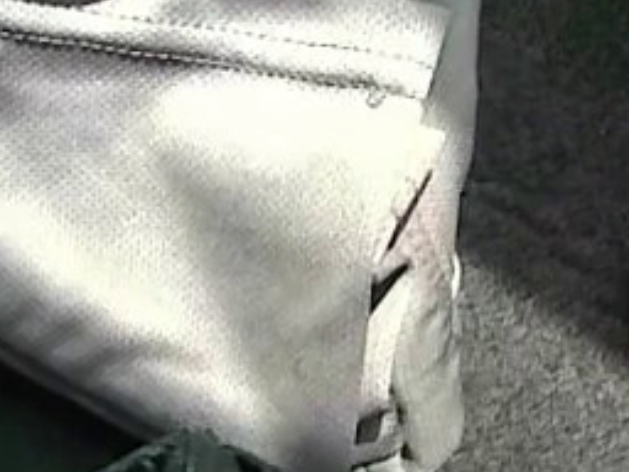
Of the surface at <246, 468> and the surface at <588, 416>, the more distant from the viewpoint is the surface at <588, 416>.
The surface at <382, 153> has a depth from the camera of 21 centimetres.
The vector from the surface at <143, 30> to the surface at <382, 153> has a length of 5 centimetres.
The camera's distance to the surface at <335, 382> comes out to 22 centimetres.
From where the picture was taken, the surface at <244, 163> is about 22 centimetres away.
